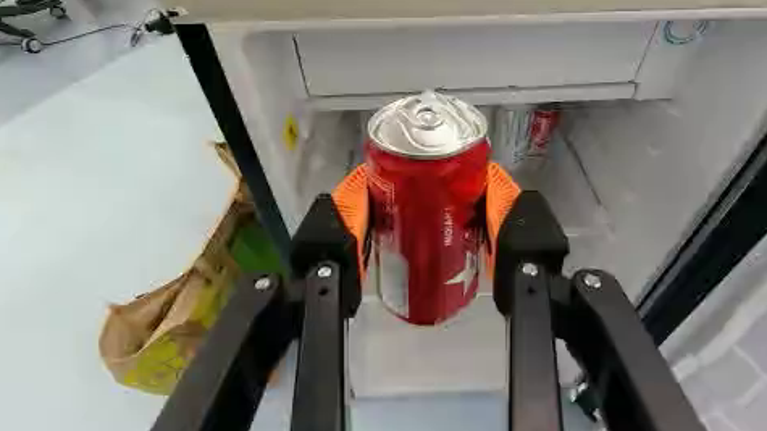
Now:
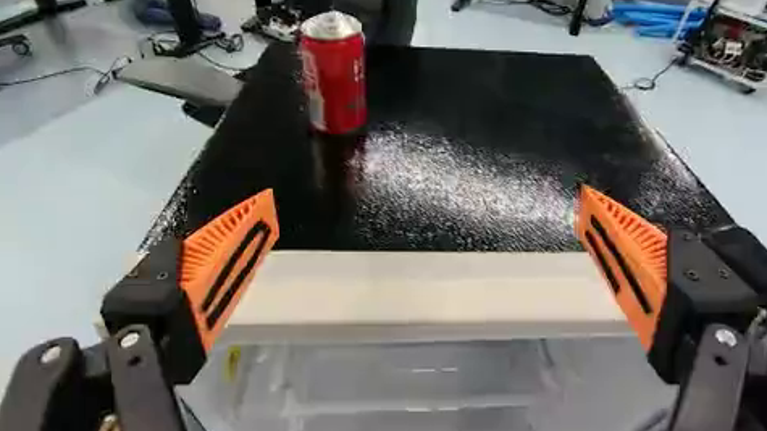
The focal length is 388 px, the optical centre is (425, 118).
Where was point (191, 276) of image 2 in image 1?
moved
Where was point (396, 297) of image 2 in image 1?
out of view
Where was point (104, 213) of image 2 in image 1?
[152, 144]
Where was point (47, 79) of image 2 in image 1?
[86, 37]
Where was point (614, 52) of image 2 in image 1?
out of view
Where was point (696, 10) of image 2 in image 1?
out of view
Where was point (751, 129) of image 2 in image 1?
out of view
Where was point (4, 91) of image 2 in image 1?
[47, 49]
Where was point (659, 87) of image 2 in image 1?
hidden
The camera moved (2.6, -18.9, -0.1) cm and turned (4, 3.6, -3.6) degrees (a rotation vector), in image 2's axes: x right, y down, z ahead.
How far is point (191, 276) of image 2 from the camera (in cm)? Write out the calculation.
Match in image 1: it moved, so can't triangulate
Depth ≈ 12.4 cm
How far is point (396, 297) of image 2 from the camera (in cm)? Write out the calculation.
Match in image 1: out of view, so can't triangulate
Depth ≈ 25.1 cm
